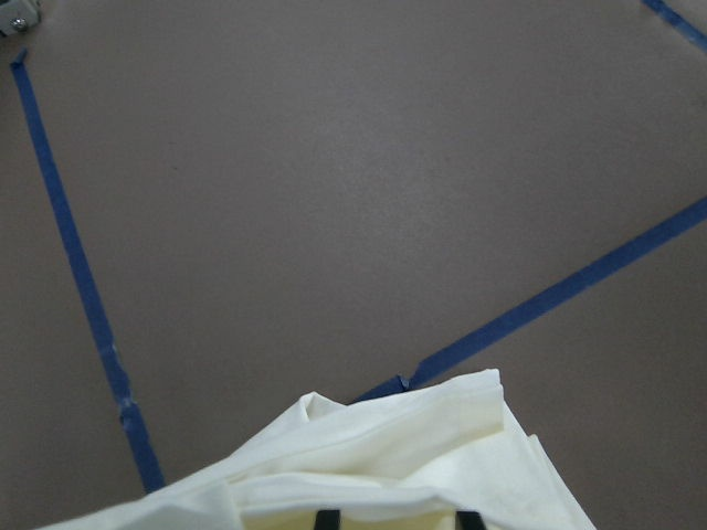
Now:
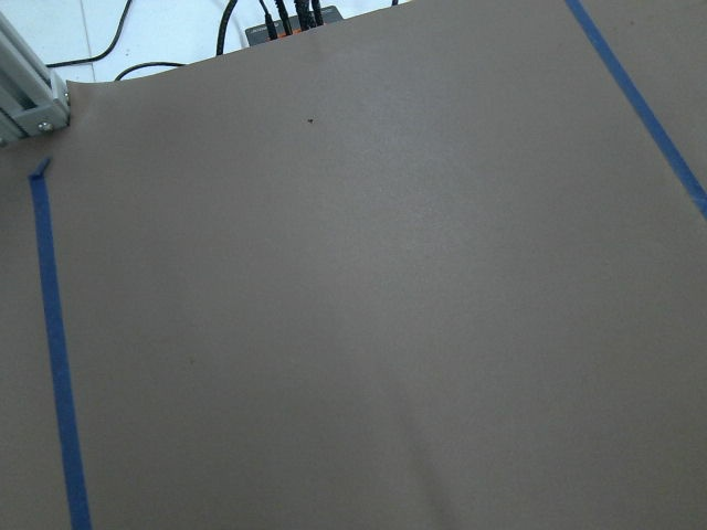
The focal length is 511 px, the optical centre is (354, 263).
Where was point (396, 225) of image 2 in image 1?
[340, 36]
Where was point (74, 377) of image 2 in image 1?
[71, 199]
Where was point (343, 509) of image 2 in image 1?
[328, 245]
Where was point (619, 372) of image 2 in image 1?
[556, 99]
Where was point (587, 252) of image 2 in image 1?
[512, 21]
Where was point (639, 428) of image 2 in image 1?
[582, 135]
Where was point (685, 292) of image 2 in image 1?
[604, 32]
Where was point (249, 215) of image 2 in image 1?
[209, 55]
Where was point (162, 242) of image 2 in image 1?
[135, 88]
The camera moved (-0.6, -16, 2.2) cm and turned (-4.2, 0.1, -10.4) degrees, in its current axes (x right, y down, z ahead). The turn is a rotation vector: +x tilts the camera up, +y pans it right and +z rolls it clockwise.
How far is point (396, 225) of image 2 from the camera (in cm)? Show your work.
Same point in image 1: (340, 36)
Lens distortion: small
Without the rotation = (340, 36) rotated by (4.2, -0.1, 10.4) degrees = (385, -9)
Parallax in y = -9 − 225 = -234 px
Pixels from centre = -9 − 263 = -272 px
Depth = (focal length × move down − pixels from centre × move ahead) / parallax = (511 × (-16) − (-272) × 2.2) / (-234) = (-8176 − (-598.4)) / (-234) = -7577.6 / (-234) = 32.4 cm
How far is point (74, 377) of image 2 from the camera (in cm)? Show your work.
Same point in image 1: (71, 199)
Lens distortion: small
Without the rotation = (71, 199) rotated by (4.2, -0.1, 10.4) degrees = (85, 109)
Parallax in y = 109 − 377 = -268 px
Pixels from centre = 109 − 263 = -154 px
Depth = (focal length × move down − pixels from centre × move ahead) / parallax = (511 × (-16) − (-154) × 2.2) / (-268) = (-8176 − (-338.8)) / (-268) = -7837.2 / (-268) = 29.2 cm
